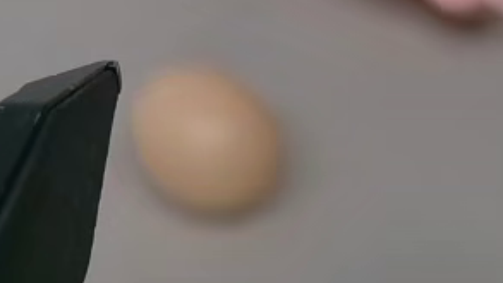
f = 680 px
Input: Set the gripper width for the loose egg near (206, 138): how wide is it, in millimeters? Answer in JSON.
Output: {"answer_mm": 51}
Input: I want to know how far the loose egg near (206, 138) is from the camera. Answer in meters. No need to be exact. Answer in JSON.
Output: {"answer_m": 0.19}
